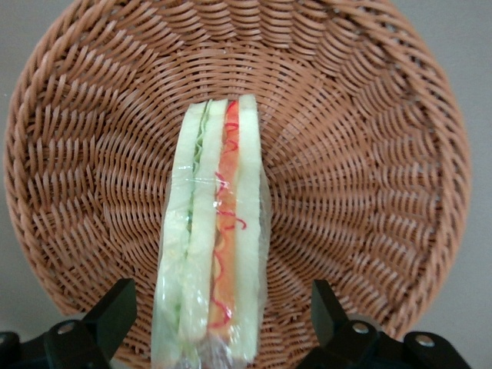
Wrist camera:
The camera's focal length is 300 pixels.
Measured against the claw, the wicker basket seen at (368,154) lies right.
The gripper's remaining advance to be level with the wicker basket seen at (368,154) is 6.5 centimetres.
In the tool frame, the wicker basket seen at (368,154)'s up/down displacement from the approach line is 6.7 centimetres up.
